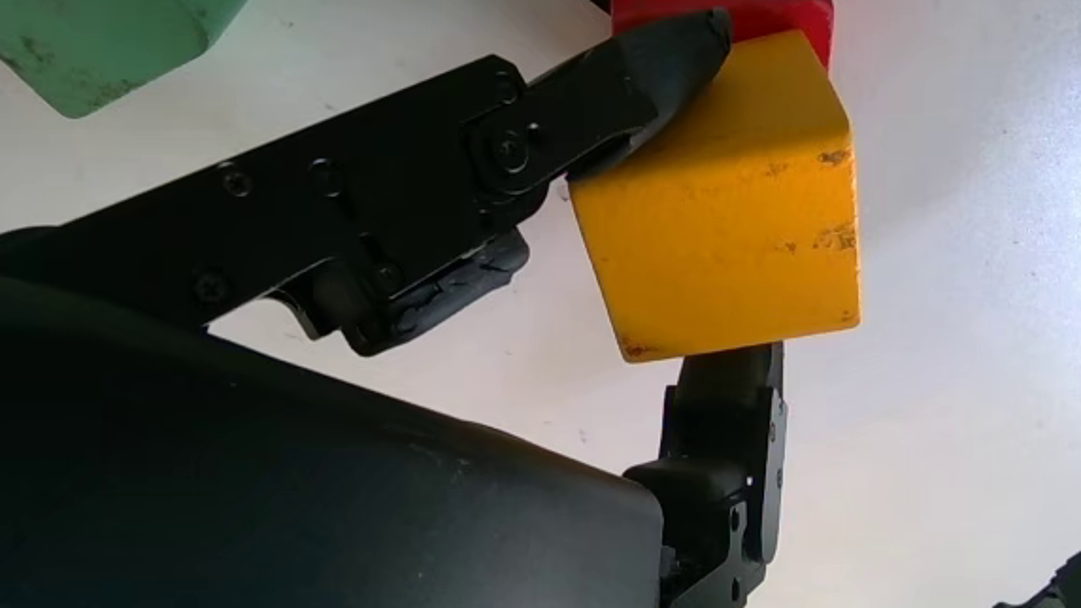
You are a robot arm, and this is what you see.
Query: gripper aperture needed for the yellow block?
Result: 0.042 metres.
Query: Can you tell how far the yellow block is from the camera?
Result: 0.117 metres.
